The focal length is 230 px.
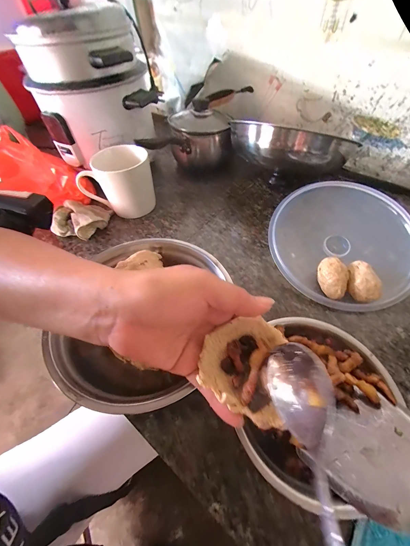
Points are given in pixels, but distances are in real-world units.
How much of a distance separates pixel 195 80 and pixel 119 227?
437 mm

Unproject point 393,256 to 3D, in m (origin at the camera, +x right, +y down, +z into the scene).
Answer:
(0.293, -0.025, 0.352)

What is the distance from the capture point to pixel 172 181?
20.14 inches

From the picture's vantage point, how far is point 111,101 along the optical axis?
392 millimetres

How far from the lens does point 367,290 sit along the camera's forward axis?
0.948 feet

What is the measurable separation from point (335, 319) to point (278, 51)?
0.511 meters

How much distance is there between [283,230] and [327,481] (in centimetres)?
31.2

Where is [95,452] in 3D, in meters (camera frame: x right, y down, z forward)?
(-0.171, 0.282, 0.351)

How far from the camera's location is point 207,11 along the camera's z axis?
1.518 feet

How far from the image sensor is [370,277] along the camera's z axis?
0.292m

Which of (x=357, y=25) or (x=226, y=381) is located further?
(x=357, y=25)

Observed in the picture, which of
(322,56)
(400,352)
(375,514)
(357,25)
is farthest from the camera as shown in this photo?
(322,56)

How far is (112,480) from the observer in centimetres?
35.2

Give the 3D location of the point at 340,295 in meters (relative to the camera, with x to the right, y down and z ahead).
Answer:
(0.177, 0.030, 0.295)

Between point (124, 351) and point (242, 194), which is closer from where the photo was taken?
point (124, 351)

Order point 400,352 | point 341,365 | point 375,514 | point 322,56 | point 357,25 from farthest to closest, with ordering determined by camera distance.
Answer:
point 322,56 → point 357,25 → point 400,352 → point 341,365 → point 375,514

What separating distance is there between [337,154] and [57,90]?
457mm

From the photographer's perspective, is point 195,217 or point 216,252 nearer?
point 216,252

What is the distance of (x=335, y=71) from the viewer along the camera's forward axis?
40.0 cm

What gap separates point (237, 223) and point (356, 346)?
0.866 ft

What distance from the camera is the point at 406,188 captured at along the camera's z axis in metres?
0.451

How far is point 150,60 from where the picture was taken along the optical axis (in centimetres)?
57.1

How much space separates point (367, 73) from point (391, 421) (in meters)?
0.513
